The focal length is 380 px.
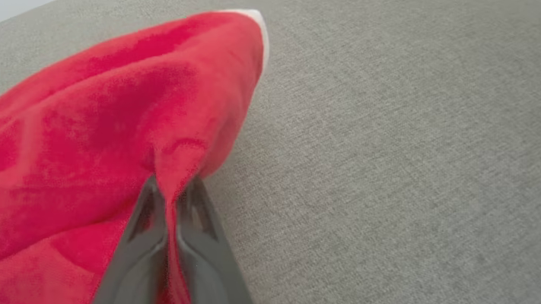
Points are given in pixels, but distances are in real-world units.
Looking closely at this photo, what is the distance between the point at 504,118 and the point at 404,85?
1.92 inches

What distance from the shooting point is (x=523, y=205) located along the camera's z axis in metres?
0.175

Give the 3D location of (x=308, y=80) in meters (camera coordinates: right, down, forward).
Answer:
(0.022, -0.043, 0.236)

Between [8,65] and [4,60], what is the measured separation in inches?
0.68

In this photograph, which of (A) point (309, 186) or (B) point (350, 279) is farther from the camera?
(A) point (309, 186)

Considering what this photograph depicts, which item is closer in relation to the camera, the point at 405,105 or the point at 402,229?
the point at 402,229

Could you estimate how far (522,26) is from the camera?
25.9 centimetres

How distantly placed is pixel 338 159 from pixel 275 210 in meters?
0.042

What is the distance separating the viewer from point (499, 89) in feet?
0.723

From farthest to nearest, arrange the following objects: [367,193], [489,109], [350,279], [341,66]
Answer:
1. [341,66]
2. [489,109]
3. [367,193]
4. [350,279]

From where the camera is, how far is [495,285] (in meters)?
0.152

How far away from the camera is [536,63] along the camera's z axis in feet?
0.765

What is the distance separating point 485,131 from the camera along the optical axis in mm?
201

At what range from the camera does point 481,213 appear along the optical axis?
0.172 m

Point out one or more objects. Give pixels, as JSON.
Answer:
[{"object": "red cloth", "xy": [65, 176]}]

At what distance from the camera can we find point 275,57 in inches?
10.06

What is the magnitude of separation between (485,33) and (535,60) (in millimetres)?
33

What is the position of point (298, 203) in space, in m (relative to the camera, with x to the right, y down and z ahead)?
(0.012, 0.023, 0.176)
